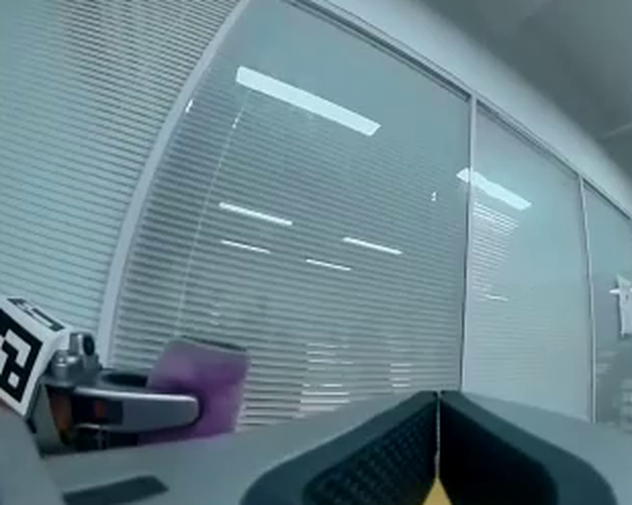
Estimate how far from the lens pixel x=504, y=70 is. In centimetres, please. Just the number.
154.1
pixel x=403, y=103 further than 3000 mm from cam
No.
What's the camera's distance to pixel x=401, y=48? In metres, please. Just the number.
1.251
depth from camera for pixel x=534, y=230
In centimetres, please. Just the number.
132.4
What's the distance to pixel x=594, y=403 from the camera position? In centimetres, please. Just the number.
122.6
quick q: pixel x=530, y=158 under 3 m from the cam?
Yes.
